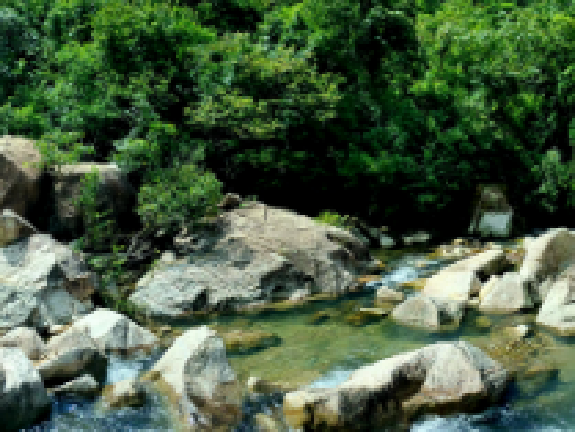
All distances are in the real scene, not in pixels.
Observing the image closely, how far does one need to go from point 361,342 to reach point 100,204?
23.6 ft

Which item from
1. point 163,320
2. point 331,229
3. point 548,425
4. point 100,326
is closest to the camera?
point 548,425

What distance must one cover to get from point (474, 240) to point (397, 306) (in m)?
9.45

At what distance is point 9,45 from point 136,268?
1001 cm

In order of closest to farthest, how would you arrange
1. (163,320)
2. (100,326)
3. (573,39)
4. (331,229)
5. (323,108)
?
(100,326)
(163,320)
(331,229)
(323,108)
(573,39)

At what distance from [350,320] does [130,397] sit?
567 cm

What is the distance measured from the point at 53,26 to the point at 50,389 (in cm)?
1735

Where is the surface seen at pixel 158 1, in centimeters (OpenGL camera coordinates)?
(-362, 628, -3032)

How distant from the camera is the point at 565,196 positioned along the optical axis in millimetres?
28932

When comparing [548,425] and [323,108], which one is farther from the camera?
[323,108]

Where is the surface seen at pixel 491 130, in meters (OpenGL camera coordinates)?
(5.89, 2.44, -28.61)

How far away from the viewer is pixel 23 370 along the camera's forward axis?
40.5ft

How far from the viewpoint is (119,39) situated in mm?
24549

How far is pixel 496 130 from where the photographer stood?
94.5 ft

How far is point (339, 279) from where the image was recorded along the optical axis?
20.4m

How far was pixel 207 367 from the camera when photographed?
1289 cm

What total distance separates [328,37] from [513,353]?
577 inches

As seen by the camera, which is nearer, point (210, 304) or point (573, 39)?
point (210, 304)

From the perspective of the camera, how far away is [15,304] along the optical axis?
1631 cm

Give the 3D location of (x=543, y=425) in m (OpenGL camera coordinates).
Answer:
(3.10, -2.50, -12.01)

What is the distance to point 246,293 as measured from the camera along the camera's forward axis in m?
19.3

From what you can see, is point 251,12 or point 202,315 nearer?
point 202,315

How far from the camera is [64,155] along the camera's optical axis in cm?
2152
